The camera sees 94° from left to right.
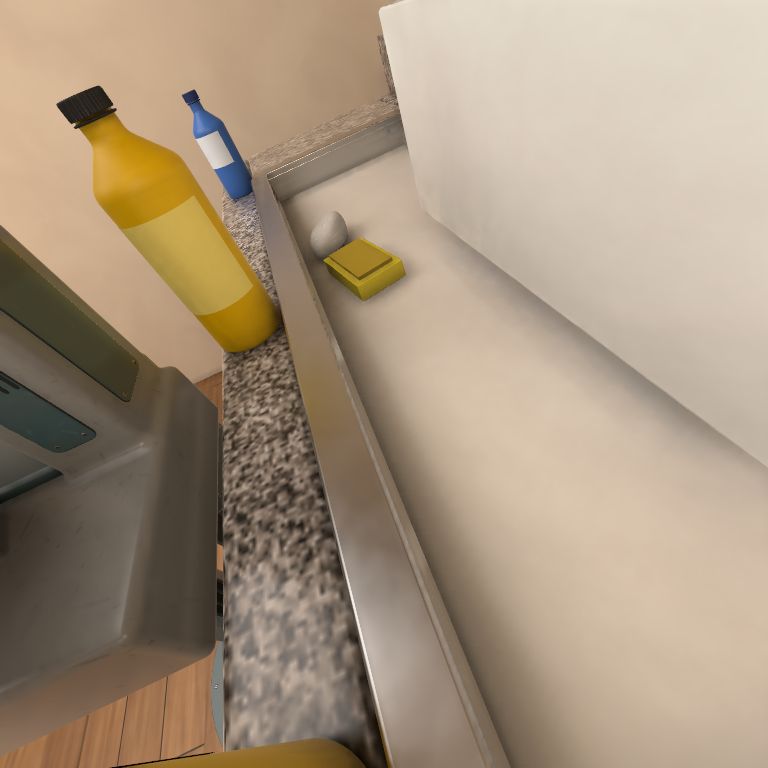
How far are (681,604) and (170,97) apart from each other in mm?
1826

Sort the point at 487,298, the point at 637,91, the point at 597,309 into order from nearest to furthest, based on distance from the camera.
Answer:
the point at 637,91 < the point at 597,309 < the point at 487,298

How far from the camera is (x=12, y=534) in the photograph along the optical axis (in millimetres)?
300

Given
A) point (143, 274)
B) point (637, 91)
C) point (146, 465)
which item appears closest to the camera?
point (637, 91)

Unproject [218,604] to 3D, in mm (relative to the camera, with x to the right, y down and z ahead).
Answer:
(-348, 463, 750)

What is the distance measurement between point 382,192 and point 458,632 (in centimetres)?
81.9

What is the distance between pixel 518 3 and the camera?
22.2 cm

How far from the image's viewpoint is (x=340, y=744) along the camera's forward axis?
0.18 metres

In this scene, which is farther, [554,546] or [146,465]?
[146,465]

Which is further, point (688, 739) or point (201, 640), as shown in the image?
point (201, 640)

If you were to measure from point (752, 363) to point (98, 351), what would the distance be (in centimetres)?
45.9

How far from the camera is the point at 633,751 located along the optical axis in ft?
0.61

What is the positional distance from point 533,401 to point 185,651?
1.127 ft

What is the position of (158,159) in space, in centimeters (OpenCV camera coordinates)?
(-20.0, -19.9, 31.6)

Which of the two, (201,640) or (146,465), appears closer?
(201,640)

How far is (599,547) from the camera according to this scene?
9.82 inches

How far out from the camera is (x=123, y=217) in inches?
12.74

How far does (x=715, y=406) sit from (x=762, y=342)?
0.184 ft

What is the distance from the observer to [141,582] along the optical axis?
240 mm

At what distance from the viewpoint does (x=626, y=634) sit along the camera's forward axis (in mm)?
217

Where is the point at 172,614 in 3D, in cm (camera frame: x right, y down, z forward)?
(-14.8, 16.2, 25.0)

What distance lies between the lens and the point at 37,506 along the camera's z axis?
1.029ft

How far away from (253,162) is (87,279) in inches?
38.61
